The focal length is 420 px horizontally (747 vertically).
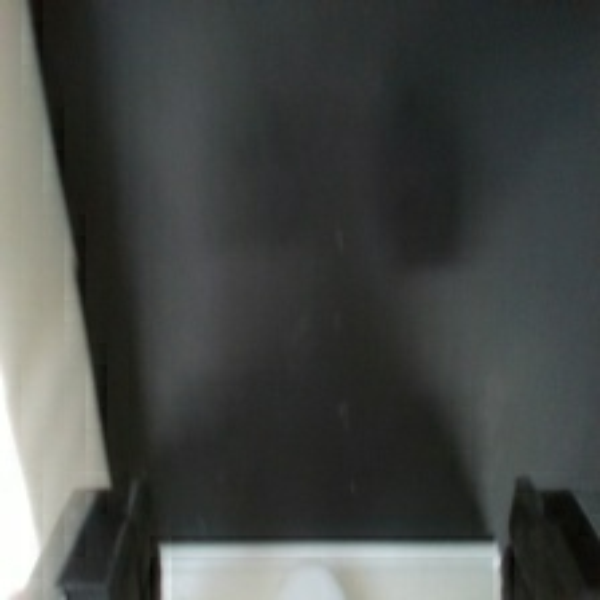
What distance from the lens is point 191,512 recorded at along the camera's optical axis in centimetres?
12.5

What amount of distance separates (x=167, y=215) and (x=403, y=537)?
0.279ft

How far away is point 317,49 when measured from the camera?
3.56 inches

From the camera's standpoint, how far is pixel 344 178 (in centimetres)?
9.8

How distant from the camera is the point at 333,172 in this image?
0.10 metres

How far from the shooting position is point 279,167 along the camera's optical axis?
9.7cm

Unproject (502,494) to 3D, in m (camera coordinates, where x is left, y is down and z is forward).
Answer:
(-0.058, 0.033, 0.124)

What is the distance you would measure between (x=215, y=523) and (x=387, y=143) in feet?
0.26

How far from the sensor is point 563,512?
76mm

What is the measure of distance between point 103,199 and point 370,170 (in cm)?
6.3

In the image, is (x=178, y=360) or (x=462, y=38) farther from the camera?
(x=178, y=360)

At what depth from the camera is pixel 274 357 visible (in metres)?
0.11

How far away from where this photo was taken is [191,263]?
10.4 cm

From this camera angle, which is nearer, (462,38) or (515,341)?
(462,38)

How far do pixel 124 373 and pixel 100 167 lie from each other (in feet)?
0.10

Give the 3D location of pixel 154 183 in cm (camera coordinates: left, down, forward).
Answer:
(3.5, -1.5, 9.8)

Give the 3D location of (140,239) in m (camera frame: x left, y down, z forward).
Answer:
(0.039, -0.008, 0.102)

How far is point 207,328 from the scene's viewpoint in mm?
109

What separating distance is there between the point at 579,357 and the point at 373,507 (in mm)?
60

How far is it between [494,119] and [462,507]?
6.5 centimetres
